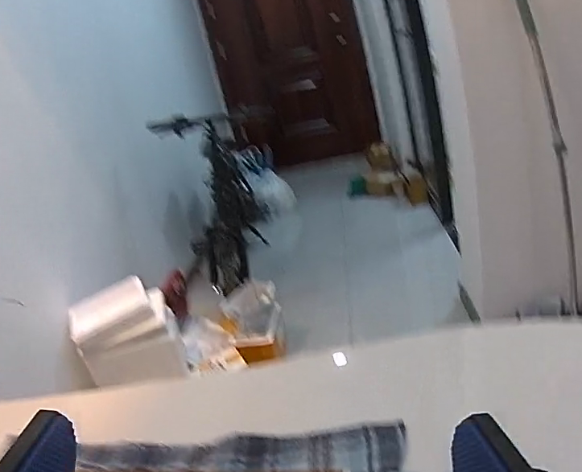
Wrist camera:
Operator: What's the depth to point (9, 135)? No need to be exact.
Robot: about 1.2 m
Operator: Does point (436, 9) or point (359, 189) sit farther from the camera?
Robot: point (359, 189)
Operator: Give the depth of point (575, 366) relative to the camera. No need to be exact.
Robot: about 0.4 m
